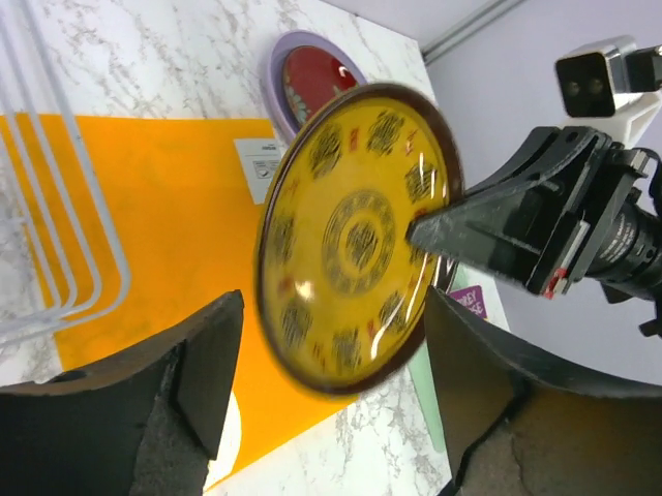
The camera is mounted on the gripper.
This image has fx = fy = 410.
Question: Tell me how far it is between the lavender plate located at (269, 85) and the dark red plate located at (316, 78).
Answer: About 9.0 cm.

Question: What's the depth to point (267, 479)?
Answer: 35.7 cm.

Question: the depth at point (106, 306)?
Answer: Around 30.2 cm.

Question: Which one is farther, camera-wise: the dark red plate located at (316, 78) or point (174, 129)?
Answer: The dark red plate located at (316, 78) is further away.

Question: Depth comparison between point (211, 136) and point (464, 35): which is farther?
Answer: Point (464, 35).

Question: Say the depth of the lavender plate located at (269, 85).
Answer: That's 44.9 cm.

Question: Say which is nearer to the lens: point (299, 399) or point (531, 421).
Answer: The closer one is point (531, 421).

